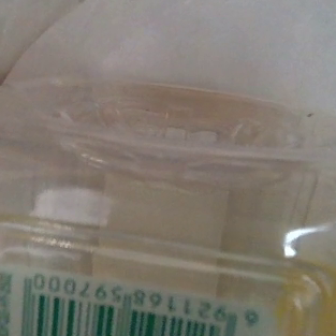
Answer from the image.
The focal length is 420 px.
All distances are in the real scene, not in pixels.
From the spot at pixel <30, 40> to the spot at pixel <10, 7> it is 0.8 centimetres.
The spot at pixel <10, 7> has a depth from the camera of 8.6 centimetres.
The spot at pixel <287, 73> has a depth from the camera of 8.5 centimetres.
The spot at pixel <161, 53> lies at a distance from the spot at pixel <171, 20> of about 0.7 centimetres.
In this image, the depth of the spot at pixel <176, 157> is roughly 9.2 centimetres.
The z-distance from the camera to the spot at pixel <133, 129> is 9.3 centimetres.
The estimated distance from the spot at pixel <176, 157> to the spot at pixel <287, 73> is 2.8 centimetres.
The estimated depth of the spot at pixel <161, 53> from the camera is 8.6 centimetres.
